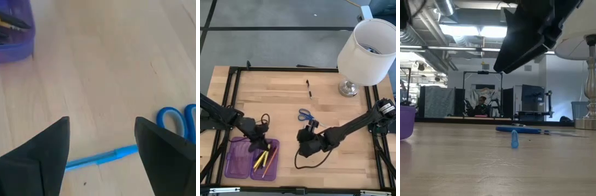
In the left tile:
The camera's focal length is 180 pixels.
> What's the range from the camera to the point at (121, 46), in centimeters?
The depth is 26.6 cm.
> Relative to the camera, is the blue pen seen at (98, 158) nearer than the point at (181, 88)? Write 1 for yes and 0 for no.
1
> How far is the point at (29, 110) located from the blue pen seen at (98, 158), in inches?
Roughly 3.7 in in a straight line.
